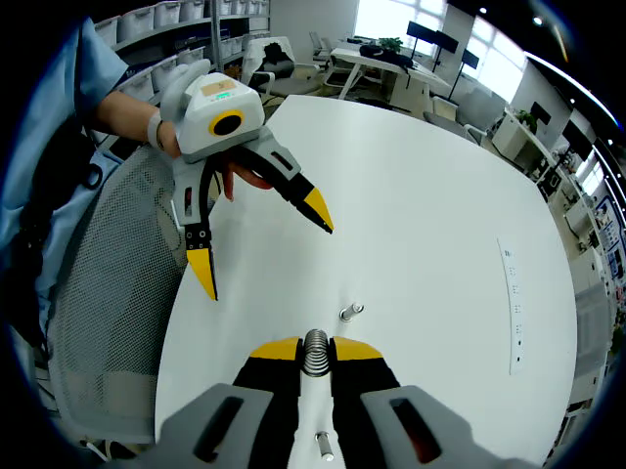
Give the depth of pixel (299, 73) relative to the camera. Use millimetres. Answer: 1870
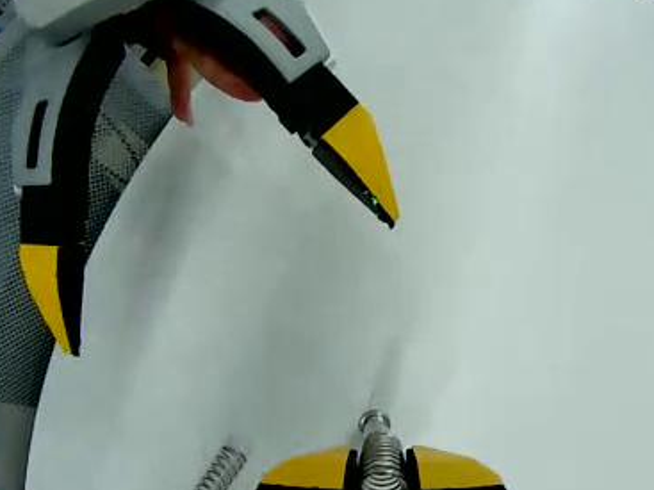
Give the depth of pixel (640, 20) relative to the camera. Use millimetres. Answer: 282
